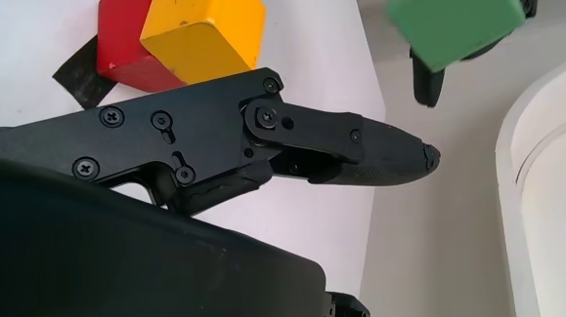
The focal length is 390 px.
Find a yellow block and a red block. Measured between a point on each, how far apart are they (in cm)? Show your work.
Yellow block: at (203, 25), depth ≈ 18.0 cm
Red block: at (123, 60), depth ≈ 21.9 cm
Offset in the image plane ≈ 5.6 cm
Depth offset = 21.9 - 18.0 = 3.9 cm
Straight-line distance = √(offset in the image plane² + depth offset²) = √(5.6² + 3.9²) = 6.8 cm
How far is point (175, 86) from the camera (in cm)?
25.6
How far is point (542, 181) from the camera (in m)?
0.956
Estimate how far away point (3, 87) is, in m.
0.187
